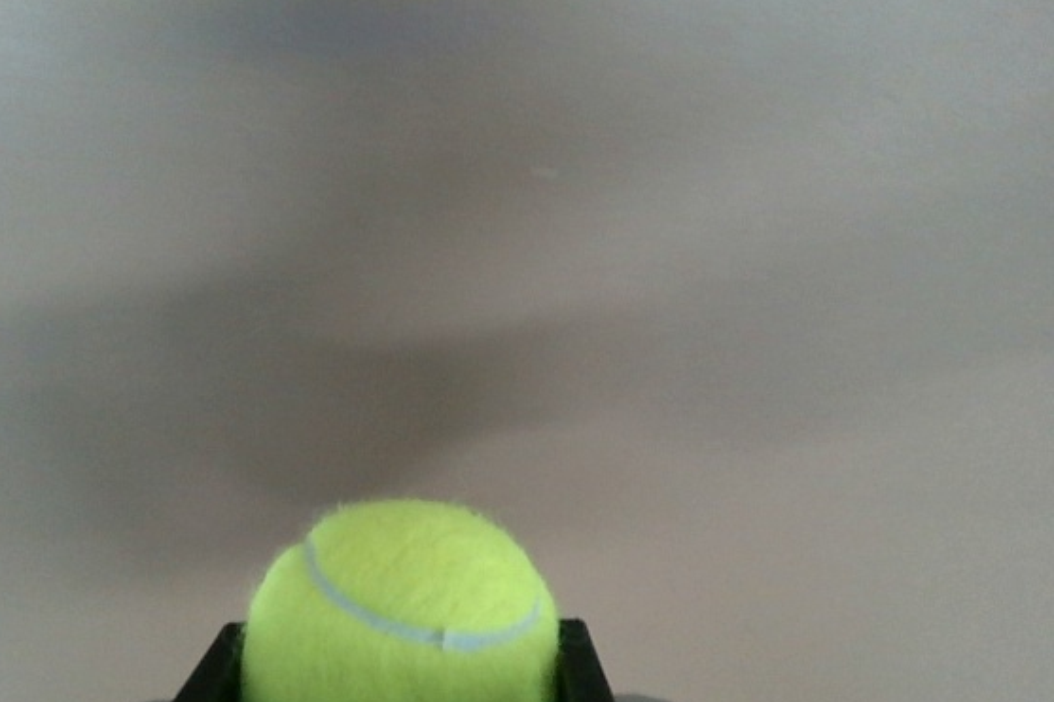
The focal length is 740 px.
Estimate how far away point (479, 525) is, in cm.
15.2
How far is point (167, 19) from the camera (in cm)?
19.7
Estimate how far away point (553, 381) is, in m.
0.247
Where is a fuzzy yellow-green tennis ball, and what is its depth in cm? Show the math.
Position in the image: (400, 644)
Edges: (245, 666), (555, 666)
Apparent span = 555 - 245 = 310 px
Physical span ≈ 5.7 cm
Depth = focal length · physical span / apparent span = 740 · 5.7 / 310 = 13.6 cm
